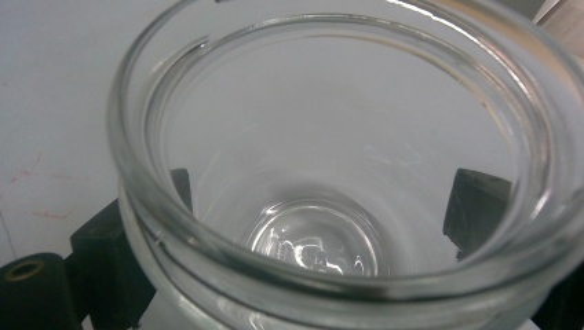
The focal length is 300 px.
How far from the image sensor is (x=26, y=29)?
0.799ft

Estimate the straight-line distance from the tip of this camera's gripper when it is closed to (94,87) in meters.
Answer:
0.183

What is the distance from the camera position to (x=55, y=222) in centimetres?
14.6

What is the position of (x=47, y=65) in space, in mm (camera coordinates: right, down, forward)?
(-179, -74, 218)

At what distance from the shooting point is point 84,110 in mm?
192

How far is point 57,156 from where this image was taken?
170 mm

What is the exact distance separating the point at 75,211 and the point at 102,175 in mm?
23

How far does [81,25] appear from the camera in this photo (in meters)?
0.249

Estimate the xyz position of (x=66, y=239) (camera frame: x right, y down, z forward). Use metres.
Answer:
(-0.106, 0.035, 0.141)

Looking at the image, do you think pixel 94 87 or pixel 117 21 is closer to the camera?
pixel 94 87

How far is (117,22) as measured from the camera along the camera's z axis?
0.826 ft

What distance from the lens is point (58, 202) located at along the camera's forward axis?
153 millimetres

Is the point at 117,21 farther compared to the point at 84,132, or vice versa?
the point at 117,21

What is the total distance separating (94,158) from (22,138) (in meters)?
0.051

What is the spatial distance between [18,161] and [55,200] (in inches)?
1.59

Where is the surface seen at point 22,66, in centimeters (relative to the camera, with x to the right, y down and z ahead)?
(-19.6, -7.3, 21.7)

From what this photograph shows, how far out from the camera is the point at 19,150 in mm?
172

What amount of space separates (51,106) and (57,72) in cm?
3.7

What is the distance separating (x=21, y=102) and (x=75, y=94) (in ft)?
0.106

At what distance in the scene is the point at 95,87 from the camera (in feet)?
0.672

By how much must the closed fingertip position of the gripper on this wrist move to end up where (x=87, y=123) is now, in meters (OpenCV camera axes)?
(-0.136, -0.035, 0.073)

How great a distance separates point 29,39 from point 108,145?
0.148 metres
